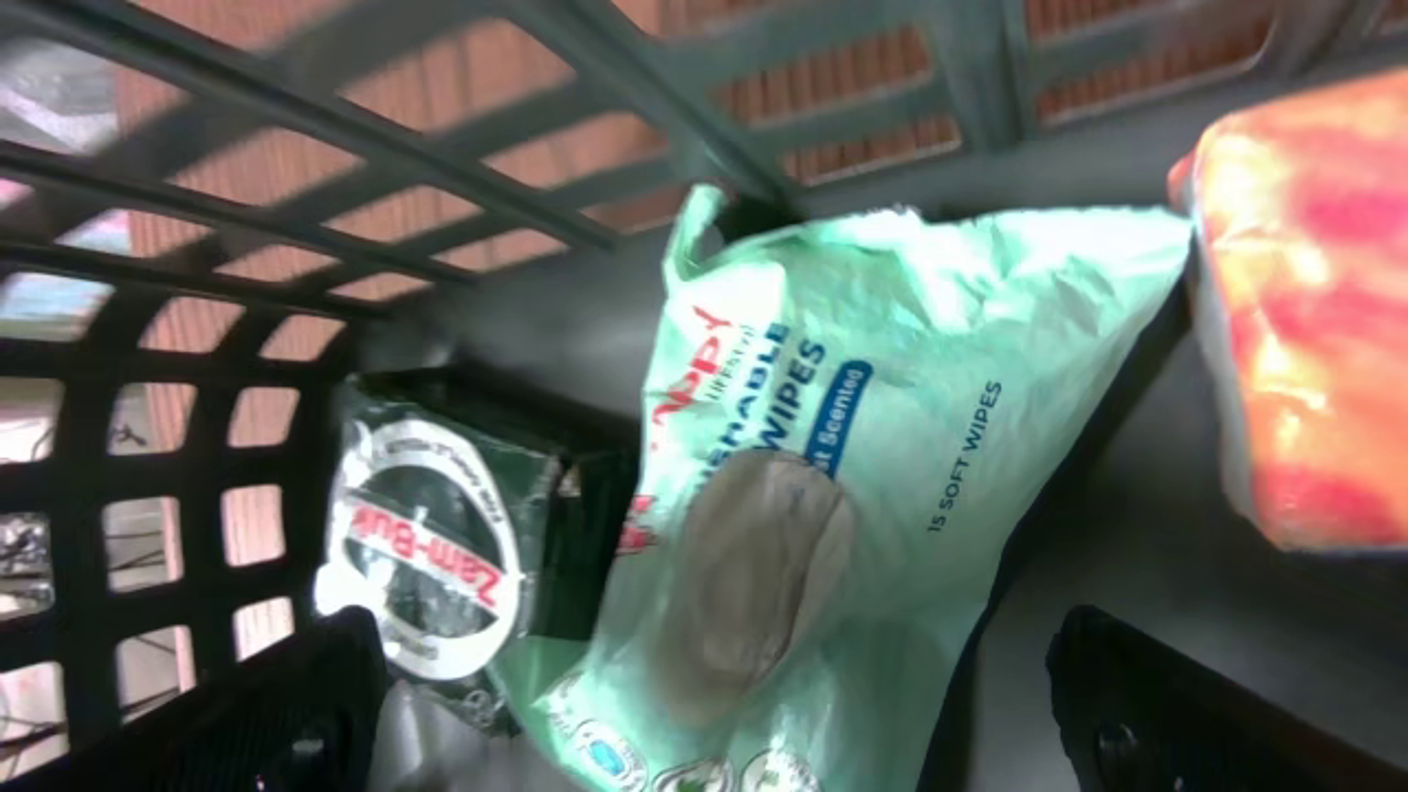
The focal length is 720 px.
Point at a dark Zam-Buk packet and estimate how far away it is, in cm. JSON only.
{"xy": [480, 491], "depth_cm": 14.4}
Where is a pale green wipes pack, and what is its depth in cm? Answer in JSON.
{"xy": [892, 350], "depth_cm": 10.4}
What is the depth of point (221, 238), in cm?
11.9
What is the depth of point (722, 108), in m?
0.091
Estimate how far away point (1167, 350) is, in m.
0.110
